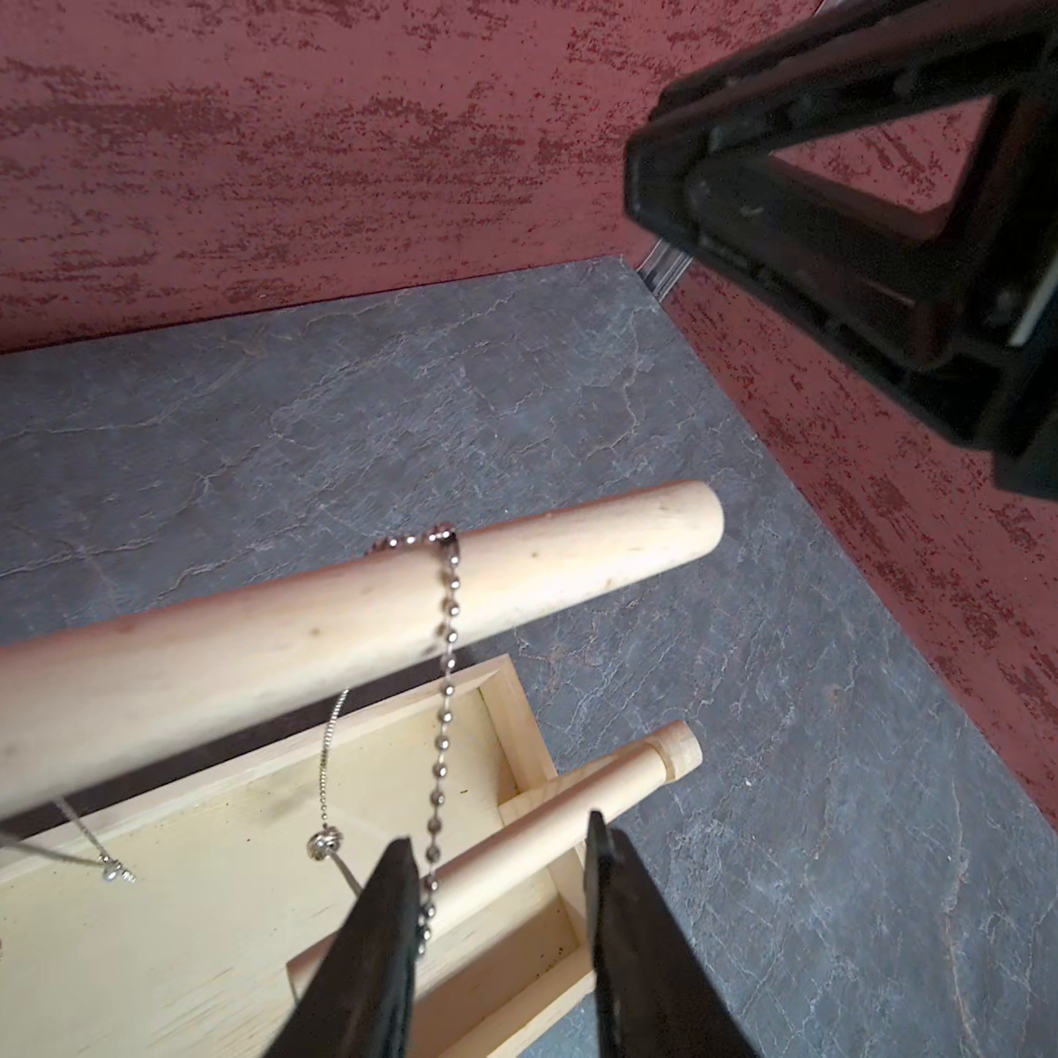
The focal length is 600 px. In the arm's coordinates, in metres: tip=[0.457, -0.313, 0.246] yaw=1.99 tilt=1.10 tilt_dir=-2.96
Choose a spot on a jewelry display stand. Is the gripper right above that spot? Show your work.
Jewelry display stand: at (146, 967)
Spot straight below the gripper: (302, 916)
Gap right in the picture ≈ -0.058 m
Gap up in the picture ≈ -0.017 m
Picture right, in the arm's axes = (cos(yaw), sin(yaw)) = (cos(1.99), sin(1.99)) = (-0.407, 0.913)
Picture up, in the arm's axes = (-sin(yaw), cos(yaw)) = (-0.913, -0.407)
Move = gap right × picture right + gap up × picture up = -0.058 × (-0.407, 0.913) + (-0.017) × (-0.913, -0.407) = (0.039, -0.046) m
Target = tip + move = (0.457, -0.313) + (0.039, -0.046) = (0.496, -0.359) m
Length of the move = √(0.039² + (-0.046)²) = 0.060 m
Lined up (within 0.02 m)? 0.060 ≥ 0.02, so no
